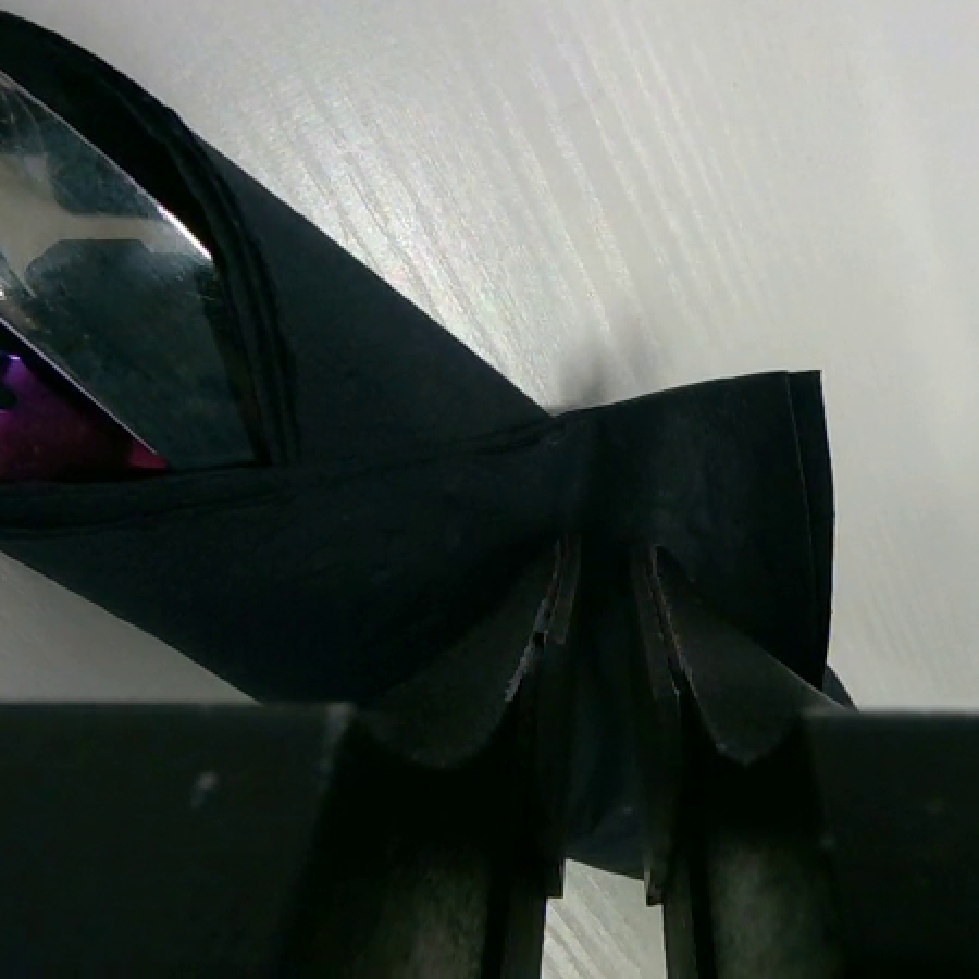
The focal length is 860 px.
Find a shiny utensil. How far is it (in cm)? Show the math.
Pixel: (48, 238)
Opposite edges: (7, 326), (138, 184)
Apparent size = √((138 − 7)² + (326 − 184)²) = 193 px
True size ≈ 2.2 cm
Distance = focal length × true size ÷ apparent size = 860 × 2.2 ÷ 193 = 9.8 cm
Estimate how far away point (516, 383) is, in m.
0.149
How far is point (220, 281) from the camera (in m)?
0.110
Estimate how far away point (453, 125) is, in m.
0.134
